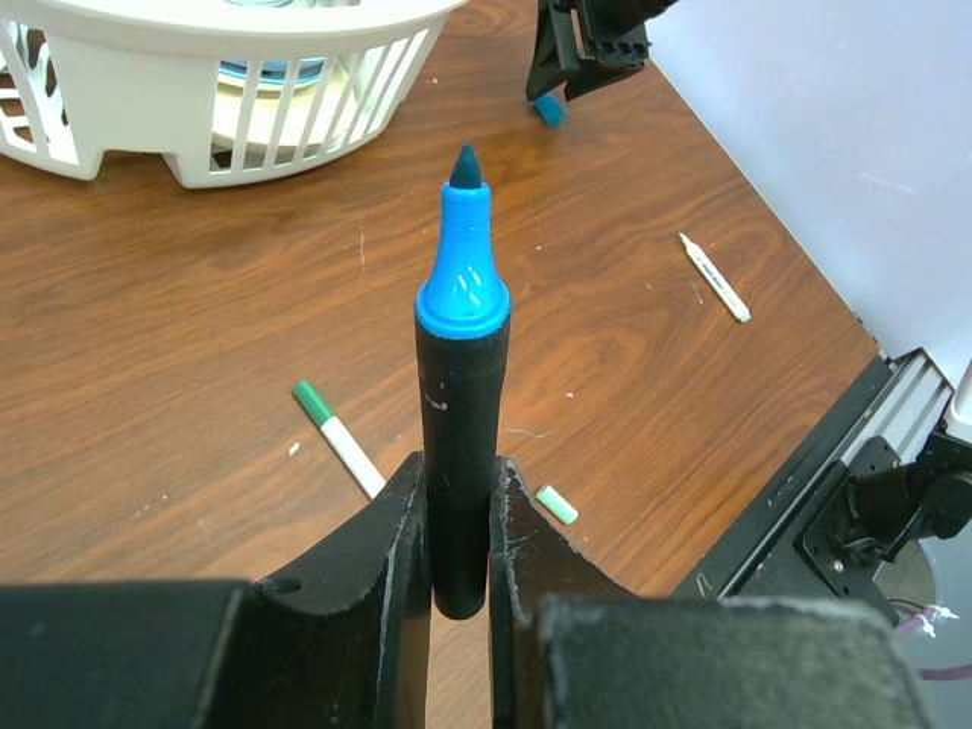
(1) Where along the depth axis is the black marker, counting from the camera?
A: 6 inches
B: 4 inches
Solution: B
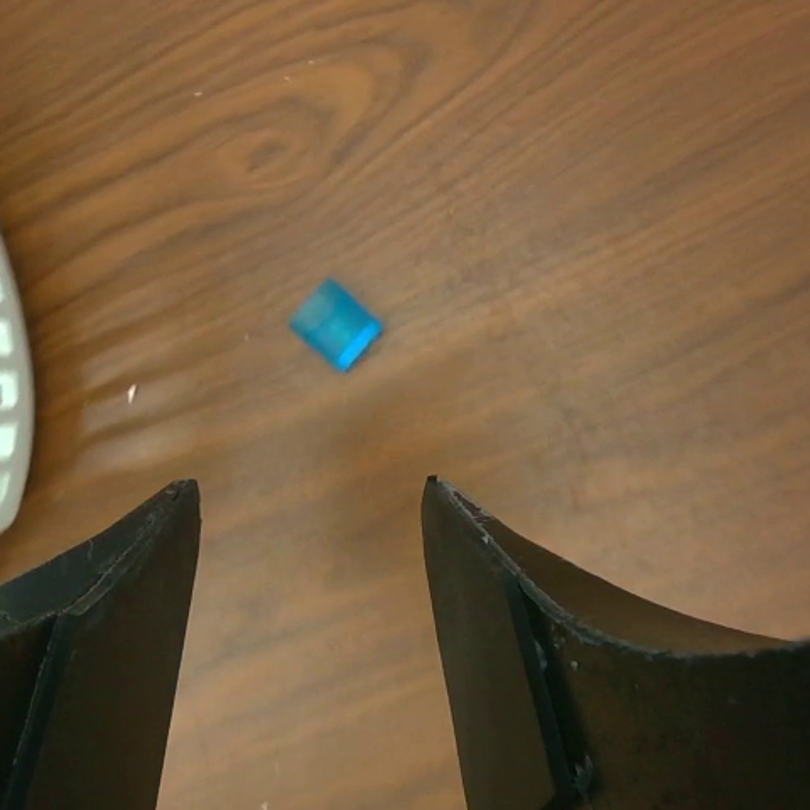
(2) Where along the depth axis is the small blue cap, counting from the camera?
A: 10 inches
B: 5 inches
Solution: A
